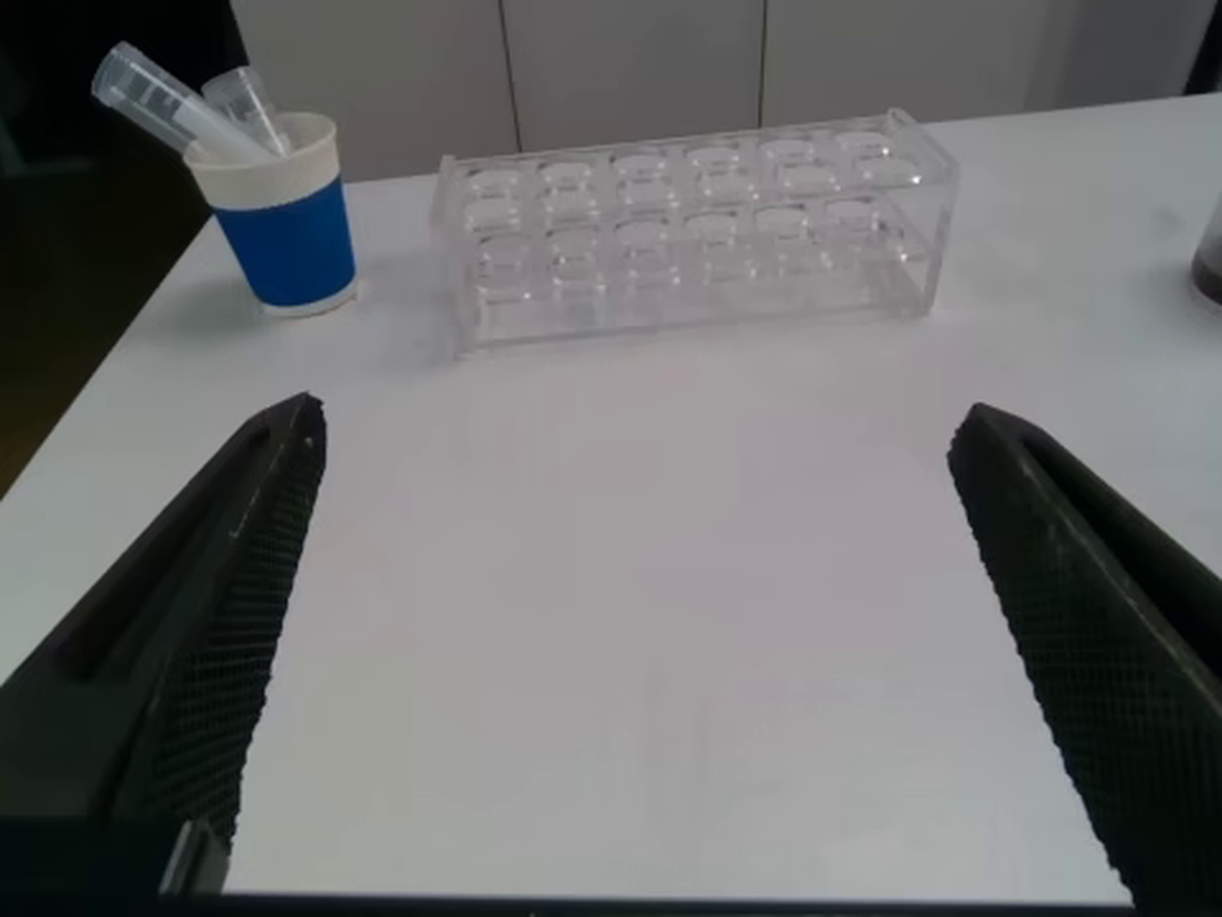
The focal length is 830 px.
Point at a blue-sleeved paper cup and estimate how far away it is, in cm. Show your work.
Location: (273, 199)
Opposite edges: (266, 163), (315, 313)
Size in pixels = √((315 - 266)² + (313 - 163)²) = 158 px
Actual size ≈ 8.6 cm
Depth = focal length · actual size / size in pixels = 830 · 8.6 / 158 = 45.2 cm
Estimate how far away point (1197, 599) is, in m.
0.081
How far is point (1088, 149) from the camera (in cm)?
53.0
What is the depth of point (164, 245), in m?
2.440
